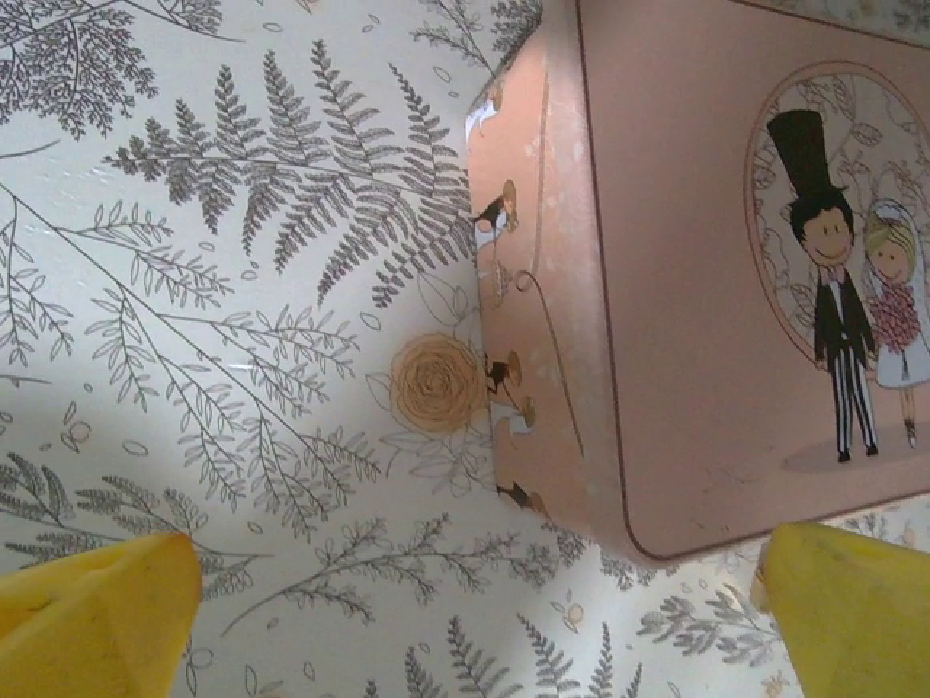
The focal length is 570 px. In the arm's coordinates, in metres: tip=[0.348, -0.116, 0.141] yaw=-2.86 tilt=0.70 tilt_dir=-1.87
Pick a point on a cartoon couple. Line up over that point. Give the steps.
Cartoon couple: pixel (895, 342)
Where the gripper would land: (336, 482)
Offset right in the image ≈ 0.186 m
Offset up in the image ≈ 0.047 m
Image right, in the arm's axes = (cos(yaw), sin(yaw)) = (cos(-2.86), sin(-2.86)) = (-0.961, -0.278)
Image up, in the arm's axes = (-sin(yaw), cos(yaw)) = (0.278, -0.961)
Move = offset right × image right + offset up × image up = 0.186 × (-0.961, -0.278) + 0.047 × (0.278, -0.961) = (-0.166, -0.097) m
Target = tip + move = (0.348, -0.116) + (-0.166, -0.097) = (0.182, -0.213) m
Distance to move = √((-0.166)² + (-0.097)²) = 0.192 m
Already lined up (within 0.02 m)? 0.192 ≥ 0.02, so no
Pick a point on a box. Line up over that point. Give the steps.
Box: pixel (699, 175)
Where the gripper would land: (336, 482)
Offset right in the image ≈ 0.094 m
Offset up in the image ≈ 0.097 m
Image right, in the arm's axes = (cos(yaw), sin(yaw)) = (cos(-2.86), sin(-2.86)) = (-0.961, -0.278)
Image up, in the arm's axes = (-sin(yaw), cos(yaw)) = (0.278, -0.961)
Move = offset right × image right + offset up × image up = 0.094 × (-0.961, -0.278) + 0.097 × (0.278, -0.961) = (-0.063, -0.119) m
Target = tip + move = (0.348, -0.116) + (-0.063, -0.119) = (0.285, -0.235) m
Distance to move = √((-0.063)² + (-0.119)²) = 0.135 m
Already lined up (within 0.02 m)? 0.135 ≥ 0.02, so no
